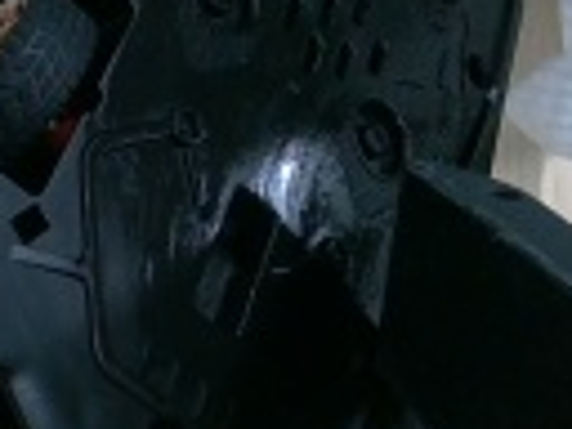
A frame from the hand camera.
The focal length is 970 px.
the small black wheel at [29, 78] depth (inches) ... 3.2
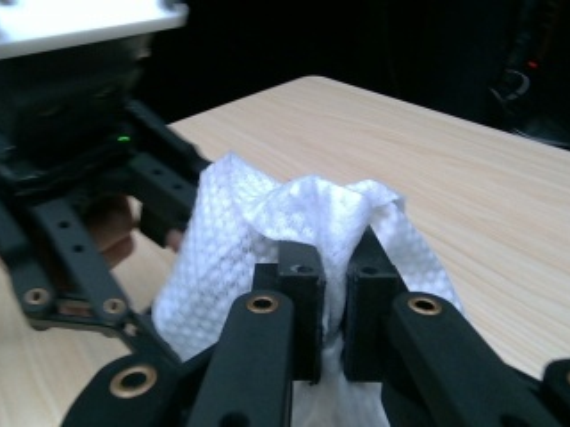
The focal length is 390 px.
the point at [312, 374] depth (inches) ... 3.1
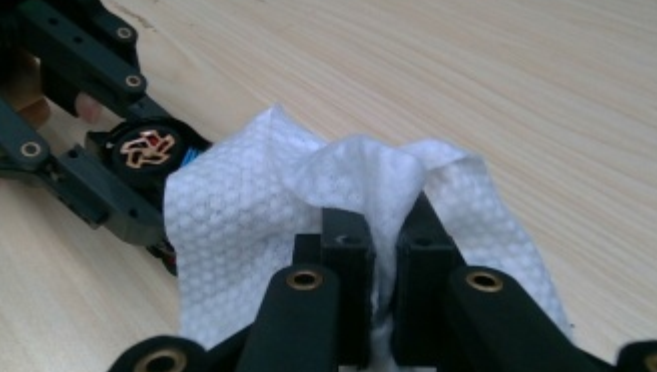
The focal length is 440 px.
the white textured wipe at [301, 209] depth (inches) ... 3.9
